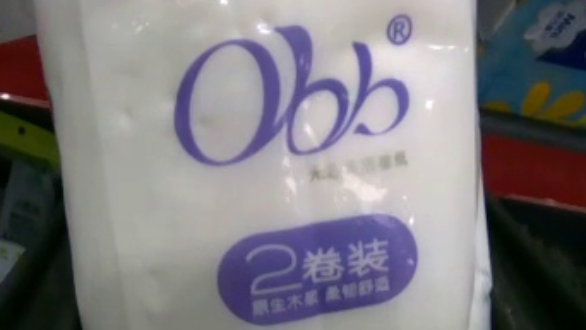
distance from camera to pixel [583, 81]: 35.8 centimeters
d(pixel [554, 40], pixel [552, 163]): 9.2 centimeters
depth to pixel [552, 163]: 39.0 centimeters
